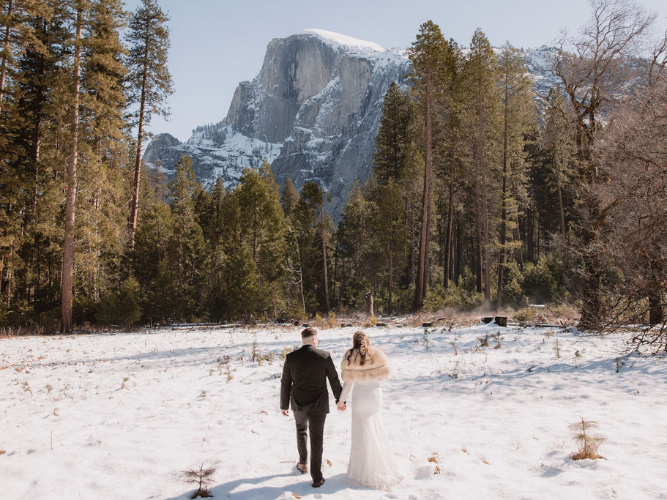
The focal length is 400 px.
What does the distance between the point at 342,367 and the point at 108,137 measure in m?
17.1

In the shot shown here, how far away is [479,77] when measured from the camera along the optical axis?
2163 cm

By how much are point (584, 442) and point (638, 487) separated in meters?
1.06

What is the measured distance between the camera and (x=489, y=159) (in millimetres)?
23169

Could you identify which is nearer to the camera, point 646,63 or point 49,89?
point 646,63

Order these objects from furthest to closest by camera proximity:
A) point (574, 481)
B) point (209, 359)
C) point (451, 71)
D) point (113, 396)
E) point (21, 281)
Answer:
1. point (451, 71)
2. point (21, 281)
3. point (209, 359)
4. point (113, 396)
5. point (574, 481)

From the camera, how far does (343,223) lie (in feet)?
136

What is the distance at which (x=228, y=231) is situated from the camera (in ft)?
93.4

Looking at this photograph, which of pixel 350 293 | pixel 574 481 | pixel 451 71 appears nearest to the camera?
pixel 574 481

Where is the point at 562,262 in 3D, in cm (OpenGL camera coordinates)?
(1592, -87, -2792)

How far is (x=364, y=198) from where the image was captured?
4177cm

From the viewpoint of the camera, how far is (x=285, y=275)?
26761mm

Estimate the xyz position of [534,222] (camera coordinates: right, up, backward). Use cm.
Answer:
(2311, 320, -4628)

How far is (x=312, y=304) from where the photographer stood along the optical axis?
104 ft

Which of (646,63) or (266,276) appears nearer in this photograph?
(646,63)

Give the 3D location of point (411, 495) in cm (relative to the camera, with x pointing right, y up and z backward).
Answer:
(79, -250, -409)

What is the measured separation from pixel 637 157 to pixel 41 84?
65.5ft

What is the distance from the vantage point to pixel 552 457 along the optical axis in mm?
4892

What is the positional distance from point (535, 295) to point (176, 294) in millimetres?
23397

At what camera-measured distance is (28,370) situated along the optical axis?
30.0 feet

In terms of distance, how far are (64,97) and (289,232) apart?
58.2 ft

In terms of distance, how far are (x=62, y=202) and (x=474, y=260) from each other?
40.7 meters

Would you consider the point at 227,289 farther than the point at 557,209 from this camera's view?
No
